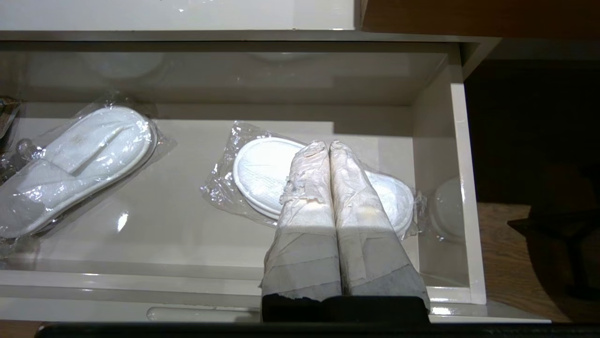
[request] What's the range from the camera to pixel (203, 163)?
[1] 0.502 metres [2] 0.317 metres
[reply] [1] 0.502 metres
[request] Measure how much further back pixel (94, 266) is relative to pixel (246, 47).
[1] 0.033 metres [2] 0.099 metres [3] 0.047 metres [4] 0.068 metres
[reply] [2] 0.099 metres
[request] How long would a straight line from the open cabinet drawer at (440, 141) to pixel (176, 252) be?
[1] 0.803 metres [2] 2.972 metres [3] 0.418 metres [4] 1.545 metres
[reply] [3] 0.418 metres
[request] how much further back is pixel (235, 245) compared to pixel (473, 36)
[1] 0.153 metres [2] 0.108 metres [3] 0.217 metres
[reply] [1] 0.153 metres
